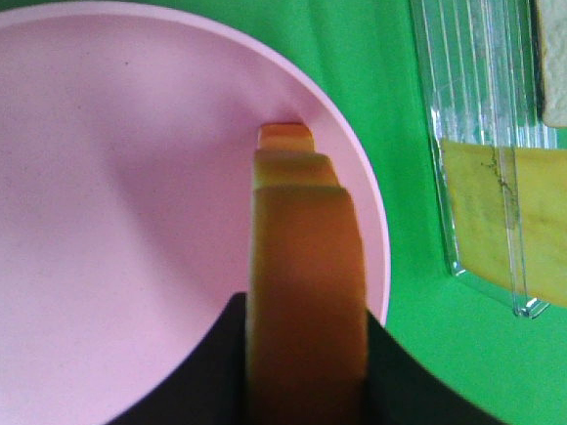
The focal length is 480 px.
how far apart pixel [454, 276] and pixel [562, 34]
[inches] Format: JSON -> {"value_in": 6.1}
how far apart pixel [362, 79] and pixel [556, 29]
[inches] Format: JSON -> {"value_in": 5.4}
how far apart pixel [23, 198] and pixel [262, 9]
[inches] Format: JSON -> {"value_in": 4.4}
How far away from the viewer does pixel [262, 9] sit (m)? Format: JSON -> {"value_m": 0.192}
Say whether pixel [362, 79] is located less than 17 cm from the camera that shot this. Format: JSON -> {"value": false}
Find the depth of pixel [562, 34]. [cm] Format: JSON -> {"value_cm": 27.6}
